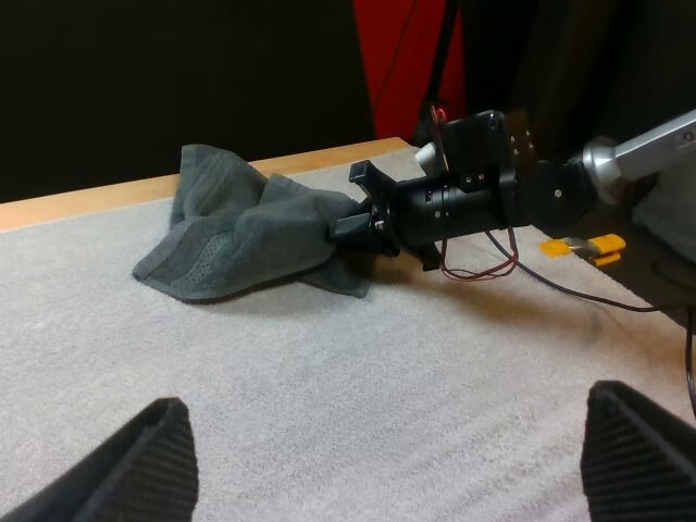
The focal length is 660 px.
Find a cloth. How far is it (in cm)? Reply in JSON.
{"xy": [247, 231], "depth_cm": 65.7}
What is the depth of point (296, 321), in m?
0.636
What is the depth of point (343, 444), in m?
0.524
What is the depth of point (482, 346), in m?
0.648
